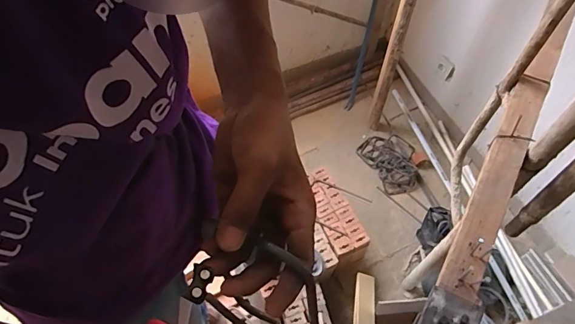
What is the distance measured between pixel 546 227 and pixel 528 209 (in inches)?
34.78

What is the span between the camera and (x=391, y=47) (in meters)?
1.555

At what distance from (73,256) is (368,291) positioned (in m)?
1.178

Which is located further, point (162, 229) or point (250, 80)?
point (162, 229)

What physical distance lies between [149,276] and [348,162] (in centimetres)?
146.9

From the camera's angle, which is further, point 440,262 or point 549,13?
point 440,262

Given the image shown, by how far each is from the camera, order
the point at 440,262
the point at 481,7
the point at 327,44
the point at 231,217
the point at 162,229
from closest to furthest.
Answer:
the point at 231,217, the point at 162,229, the point at 440,262, the point at 481,7, the point at 327,44

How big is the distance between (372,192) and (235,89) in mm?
1547

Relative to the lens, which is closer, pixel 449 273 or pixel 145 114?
pixel 145 114

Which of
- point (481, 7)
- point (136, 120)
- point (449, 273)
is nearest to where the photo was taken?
point (136, 120)

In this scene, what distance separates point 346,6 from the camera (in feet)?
6.014

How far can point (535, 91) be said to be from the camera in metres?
0.848

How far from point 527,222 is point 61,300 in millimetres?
880

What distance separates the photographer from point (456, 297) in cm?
65.0

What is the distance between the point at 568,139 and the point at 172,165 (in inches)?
25.33

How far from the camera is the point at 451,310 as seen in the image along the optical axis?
2.089 feet

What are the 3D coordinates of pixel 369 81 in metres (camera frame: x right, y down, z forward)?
(0.404, -0.398, 2.049)

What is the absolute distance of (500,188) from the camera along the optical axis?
74.0 cm

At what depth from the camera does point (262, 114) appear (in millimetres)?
299

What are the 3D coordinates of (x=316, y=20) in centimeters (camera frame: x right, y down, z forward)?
(12.6, -60.4, 178.4)

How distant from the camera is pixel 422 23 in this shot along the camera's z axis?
1.847m

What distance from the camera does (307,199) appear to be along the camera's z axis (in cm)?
30.0

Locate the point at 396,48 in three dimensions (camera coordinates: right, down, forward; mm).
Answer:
(405, -424, 1552)
